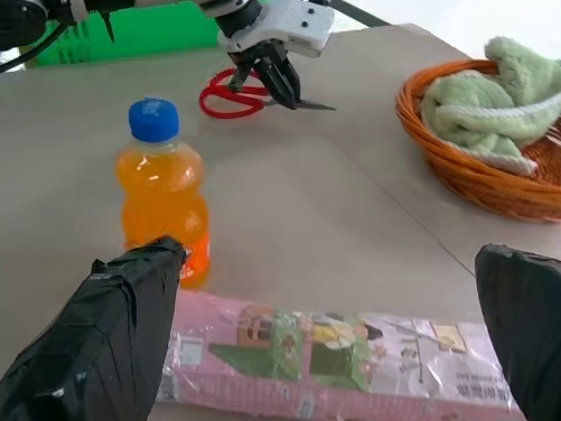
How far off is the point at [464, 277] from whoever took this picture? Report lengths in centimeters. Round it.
Close to 38cm.
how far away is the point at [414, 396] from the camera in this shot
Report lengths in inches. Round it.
That's 10in.
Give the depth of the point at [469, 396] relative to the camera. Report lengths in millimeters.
I'd say 249mm.
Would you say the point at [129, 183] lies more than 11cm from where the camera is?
Yep
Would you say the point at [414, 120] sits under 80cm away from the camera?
Yep
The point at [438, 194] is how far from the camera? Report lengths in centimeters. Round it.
47cm.
